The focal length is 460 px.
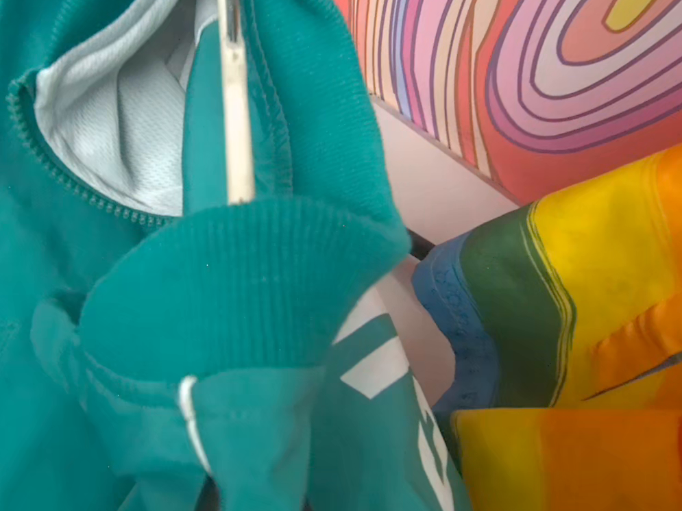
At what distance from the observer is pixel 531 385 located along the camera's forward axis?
28.6 cm

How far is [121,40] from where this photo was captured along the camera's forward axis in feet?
0.462

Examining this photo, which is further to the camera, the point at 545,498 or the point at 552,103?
the point at 552,103

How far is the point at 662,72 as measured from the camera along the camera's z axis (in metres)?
0.494

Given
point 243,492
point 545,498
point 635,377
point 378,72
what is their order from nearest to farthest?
point 243,492 → point 545,498 → point 635,377 → point 378,72

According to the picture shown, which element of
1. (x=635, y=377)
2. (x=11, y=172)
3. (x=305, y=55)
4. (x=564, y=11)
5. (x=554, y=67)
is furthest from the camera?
(x=554, y=67)

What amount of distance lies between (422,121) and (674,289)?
42.4cm

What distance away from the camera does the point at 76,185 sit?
0.153 metres

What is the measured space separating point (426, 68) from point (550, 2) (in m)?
0.132

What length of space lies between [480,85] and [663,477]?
1.548ft

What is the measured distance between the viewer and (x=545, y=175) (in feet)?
1.966

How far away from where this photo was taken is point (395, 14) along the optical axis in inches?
21.30

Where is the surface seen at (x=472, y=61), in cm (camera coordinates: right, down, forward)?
(14.1, -20.5, 54.6)

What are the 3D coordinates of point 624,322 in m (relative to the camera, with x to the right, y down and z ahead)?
(0.128, 0.028, 0.248)

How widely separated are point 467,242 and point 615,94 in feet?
1.040

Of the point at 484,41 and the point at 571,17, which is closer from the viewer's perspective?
the point at 571,17

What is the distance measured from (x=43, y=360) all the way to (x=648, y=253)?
9.79 inches

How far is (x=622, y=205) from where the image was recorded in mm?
235

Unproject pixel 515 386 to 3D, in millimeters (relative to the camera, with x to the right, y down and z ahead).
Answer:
(95, 69, 296)

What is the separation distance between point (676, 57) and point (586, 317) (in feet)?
1.140

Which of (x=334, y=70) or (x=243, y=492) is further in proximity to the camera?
(x=334, y=70)

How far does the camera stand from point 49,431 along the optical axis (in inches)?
5.80

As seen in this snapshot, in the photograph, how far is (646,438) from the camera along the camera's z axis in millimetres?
171
